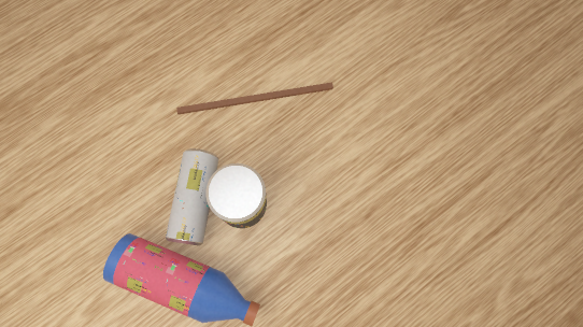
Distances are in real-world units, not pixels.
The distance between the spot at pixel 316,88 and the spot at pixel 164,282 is 369 mm.
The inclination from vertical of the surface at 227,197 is 90 deg.
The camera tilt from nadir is 15 deg.
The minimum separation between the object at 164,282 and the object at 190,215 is 10 mm.
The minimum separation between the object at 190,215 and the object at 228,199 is 7 mm.
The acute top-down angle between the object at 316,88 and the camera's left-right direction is 11 deg.
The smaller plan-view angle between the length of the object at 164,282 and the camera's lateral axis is 21 deg.
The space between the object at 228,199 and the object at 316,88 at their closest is 124 mm.
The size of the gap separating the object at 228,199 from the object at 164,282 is 63 mm.
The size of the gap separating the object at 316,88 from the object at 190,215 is 74 mm.
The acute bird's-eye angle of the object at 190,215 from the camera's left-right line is 82 deg.
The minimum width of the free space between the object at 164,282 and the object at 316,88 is 199 mm.
